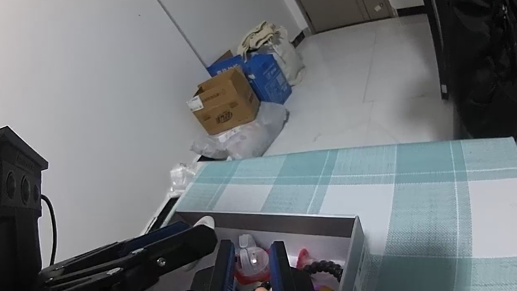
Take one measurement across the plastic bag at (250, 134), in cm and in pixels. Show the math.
Physical size ≈ 42.5 cm
Edges: (210, 157), (287, 114)
Size in the image = √((287 − 210)² + (157 − 114)²) = 88 px
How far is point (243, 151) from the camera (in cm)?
105.2
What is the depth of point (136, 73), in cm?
97.3
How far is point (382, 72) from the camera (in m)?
1.126
